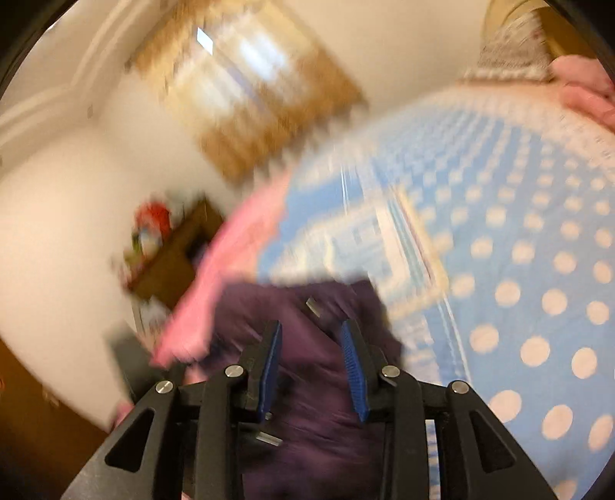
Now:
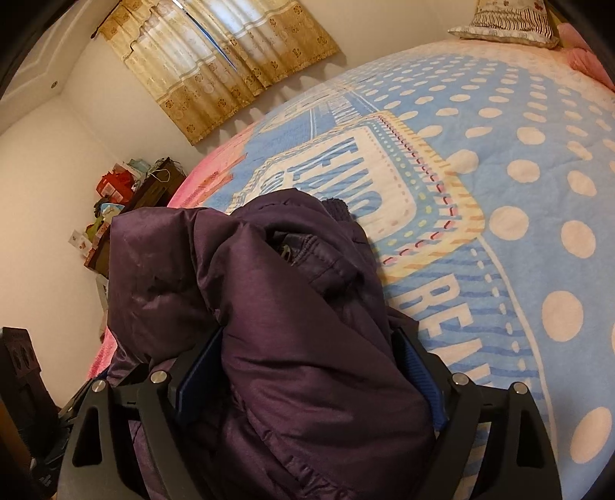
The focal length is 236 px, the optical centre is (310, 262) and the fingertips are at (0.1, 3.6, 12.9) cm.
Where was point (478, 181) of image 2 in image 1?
[450, 259]
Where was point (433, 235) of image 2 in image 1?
[418, 294]
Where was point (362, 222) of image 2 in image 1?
[377, 283]
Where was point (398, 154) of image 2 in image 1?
[404, 234]
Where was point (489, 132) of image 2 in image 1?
[466, 215]
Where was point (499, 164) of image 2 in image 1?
[466, 244]
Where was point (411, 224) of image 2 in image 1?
[406, 286]
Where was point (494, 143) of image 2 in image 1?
[468, 225]
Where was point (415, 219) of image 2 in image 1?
[409, 284]
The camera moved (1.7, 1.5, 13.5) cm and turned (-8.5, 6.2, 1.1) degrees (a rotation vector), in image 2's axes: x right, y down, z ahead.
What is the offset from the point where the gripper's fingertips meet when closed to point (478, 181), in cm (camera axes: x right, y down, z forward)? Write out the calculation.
Same point in image 1: (450, 259)
Lens distortion: too large to triangulate
Depth ≈ 14.2 cm
Right of the camera ≈ 13.2 cm
Down from the camera ≈ -6.4 cm
From the fingertips = (right, down, depth) - fingertips = (13.2, -6.4, 14.2) - (0.1, 3.6, 12.9) = (13.1, -10.0, 1.3) cm
If I closed now, would that point be between the fingertips? no
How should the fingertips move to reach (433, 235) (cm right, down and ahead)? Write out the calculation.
Same point in image 1: (418, 294)
Lens distortion: noticeable, but triangulation still works here
Without the rotation = (418, 294) rotated by (8.5, -6.2, -1.1) degrees = (388, 256)
Disparity in x = 388 - 433 = -45 px
Pixels from centre = 388 - 310 = 78 px
Depth = (focal length · move right - pixels from centre · move ahead) / disparity = (236 · 1.7 - 78 · 13.5) / (-45) = (401.2 - 1053) / (-45) = -651.8 / (-45) = 14.5 cm
Right of the camera ≈ 8.5 cm
Down from the camera ≈ -1.8 cm
From the fingertips = (right, down, depth) - fingertips = (8.5, -1.8, 14.5) - (0.1, 3.6, 12.9) = (8.4, -5.4, 1.6) cm
If I closed now, would that point be between the fingertips? no
